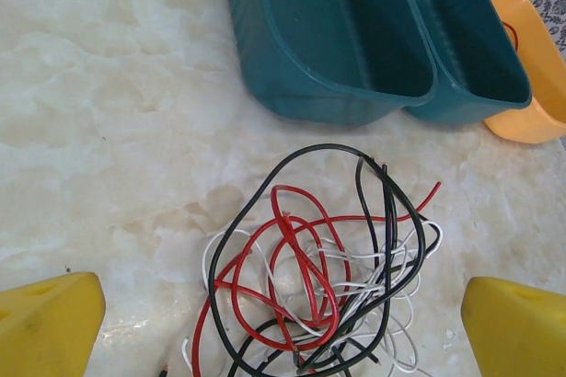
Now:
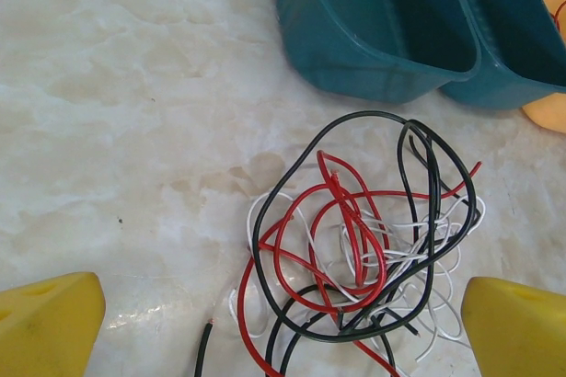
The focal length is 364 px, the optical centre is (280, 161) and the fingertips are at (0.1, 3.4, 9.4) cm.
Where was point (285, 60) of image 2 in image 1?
[244, 87]
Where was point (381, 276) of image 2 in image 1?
[334, 317]
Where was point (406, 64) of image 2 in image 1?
[361, 94]
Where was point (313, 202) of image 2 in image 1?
[272, 234]
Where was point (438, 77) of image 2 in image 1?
[394, 103]
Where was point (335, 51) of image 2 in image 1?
[291, 82]
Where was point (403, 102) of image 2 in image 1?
[365, 123]
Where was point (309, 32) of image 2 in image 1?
[264, 62]
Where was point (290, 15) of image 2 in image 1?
[247, 42]
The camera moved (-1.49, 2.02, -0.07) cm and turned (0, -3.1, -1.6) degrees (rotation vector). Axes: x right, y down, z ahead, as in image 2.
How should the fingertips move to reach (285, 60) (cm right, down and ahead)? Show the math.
Match in image 1: (244, 87)
Lens distortion: small
Corrected for the turn = (244, 87) rotated by (0, 3.1, 1.6) degrees = (266, 87)
Parallax in y = 87 − 60 = 27 px
Pixels from centre = 87 − 161 = -74 px
Depth = (focal length × move down − pixels from centre × move ahead) / parallax = (364 × 2.02 − (-74) × (-0.07)) / 27 = (735.28 − 5.18) / 27 = 730.1 / 27 = 27.0 cm
Right of the camera = (x − centre x) × depth / focal length = (285 − 280) × 27.0 / 364 = 0.4 cm
Down from the camera = (y − centre y) × depth / focal length = (60 − 161) × 27.0 / 364 = -7.5 cm
Offset = (right, down, depth) − fingertips = (0.4, -7.5, 27.0) − (0.1, 3.4, 9.4) = (0.3, -10.9, 17.6) cm
Between the fingers? no
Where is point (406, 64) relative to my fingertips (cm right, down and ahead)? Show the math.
Match in image 1: (361, 94)
Lens distortion: small
Corrected for the turn = (361, 94) rotated by (0, 3.1, 1.6) degrees = (384, 96)
Parallax in y = 96 − 64 = 32 px
Pixels from centre = 96 − 161 = -65 px
Depth = (focal length × move down − pixels from centre × move ahead) / parallax = (364 × 2.02 − (-65) × (-0.07)) / 32 = (735.28 − 4.55) / 32 = 730.73 / 32 = 22.8 cm
Right of the camera = (x − centre x) × depth / focal length = (406 − 280) × 22.8 / 364 = 7.9 cm
Down from the camera = (y − centre y) × depth / focal length = (64 − 161) × 22.8 / 364 = -6.1 cm
Offset = (right, down, depth) − fingertips = (7.9, -6.1, 22.8) − (0.1, 3.4, 9.4) = (7.8, -9.5, 13.4) cm
Between the fingers? no
